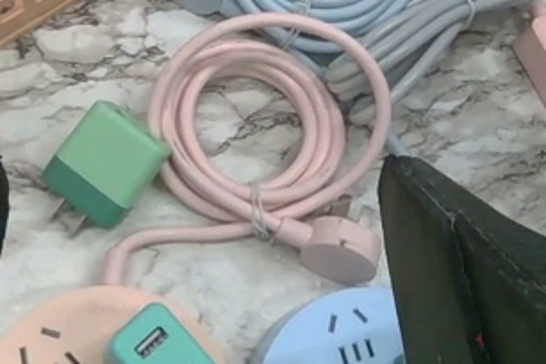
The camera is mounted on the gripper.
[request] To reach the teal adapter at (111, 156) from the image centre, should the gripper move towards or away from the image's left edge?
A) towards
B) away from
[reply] A
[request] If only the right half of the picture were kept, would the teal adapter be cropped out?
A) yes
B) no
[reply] A
